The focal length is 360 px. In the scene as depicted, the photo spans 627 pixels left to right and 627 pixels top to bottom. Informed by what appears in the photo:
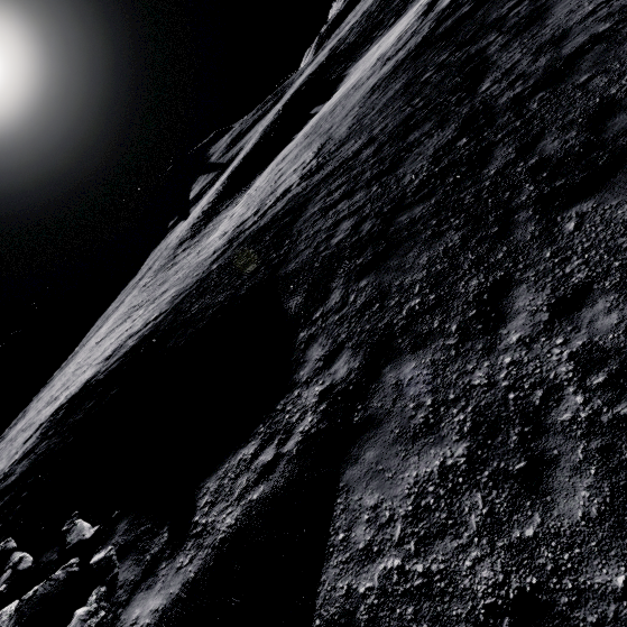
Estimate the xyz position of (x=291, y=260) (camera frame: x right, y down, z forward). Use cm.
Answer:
(-69, -165, 1116)

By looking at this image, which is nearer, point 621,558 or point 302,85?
point 621,558

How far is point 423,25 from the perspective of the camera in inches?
719

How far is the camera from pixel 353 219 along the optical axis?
1011 cm

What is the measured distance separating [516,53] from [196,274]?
45.9 feet

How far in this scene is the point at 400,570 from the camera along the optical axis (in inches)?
166

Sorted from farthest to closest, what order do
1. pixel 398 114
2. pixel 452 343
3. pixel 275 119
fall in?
pixel 275 119
pixel 398 114
pixel 452 343

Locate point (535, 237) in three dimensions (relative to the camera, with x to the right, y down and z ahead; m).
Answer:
(3.63, -1.25, 5.79)

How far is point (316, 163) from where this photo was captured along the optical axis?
625 inches

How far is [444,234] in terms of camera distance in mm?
7223

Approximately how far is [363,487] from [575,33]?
37.3ft

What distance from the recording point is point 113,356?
1552 cm

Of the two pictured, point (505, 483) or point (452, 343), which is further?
point (452, 343)

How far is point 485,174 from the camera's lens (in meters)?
7.49

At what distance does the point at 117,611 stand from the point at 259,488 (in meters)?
3.45

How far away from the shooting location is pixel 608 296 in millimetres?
4519

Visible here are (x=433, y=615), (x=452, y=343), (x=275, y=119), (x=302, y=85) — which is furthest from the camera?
(x=302, y=85)

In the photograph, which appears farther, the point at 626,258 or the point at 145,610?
the point at 145,610

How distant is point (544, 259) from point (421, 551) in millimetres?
4453

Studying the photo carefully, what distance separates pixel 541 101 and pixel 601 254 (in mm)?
4897

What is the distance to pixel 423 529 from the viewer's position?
170 inches

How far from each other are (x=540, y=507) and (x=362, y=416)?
2743 millimetres

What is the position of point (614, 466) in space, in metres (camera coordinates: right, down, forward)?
(3.00, 1.52, 3.53)
